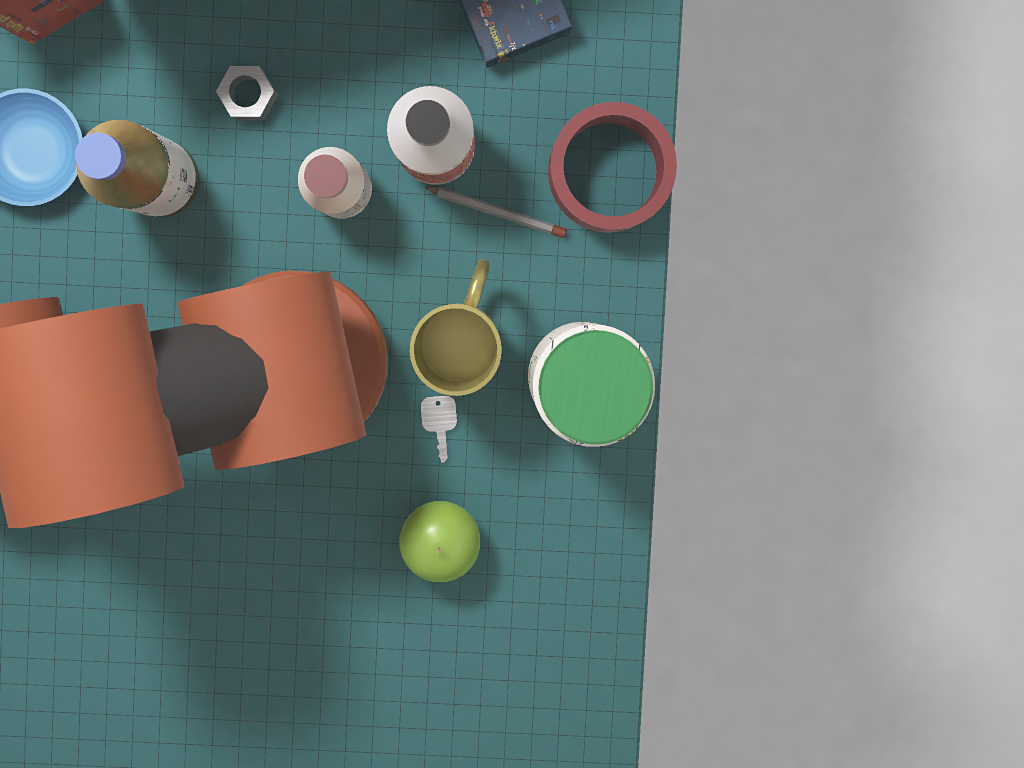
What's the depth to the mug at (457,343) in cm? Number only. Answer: 106.9
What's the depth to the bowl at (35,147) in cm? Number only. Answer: 105.5
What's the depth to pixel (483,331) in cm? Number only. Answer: 106.9
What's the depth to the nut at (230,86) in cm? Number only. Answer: 104.1
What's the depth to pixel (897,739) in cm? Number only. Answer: 184.4
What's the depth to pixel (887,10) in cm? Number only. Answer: 178.2
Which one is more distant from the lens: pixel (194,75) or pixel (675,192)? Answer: pixel (675,192)
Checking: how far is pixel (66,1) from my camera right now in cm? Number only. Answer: 101.0
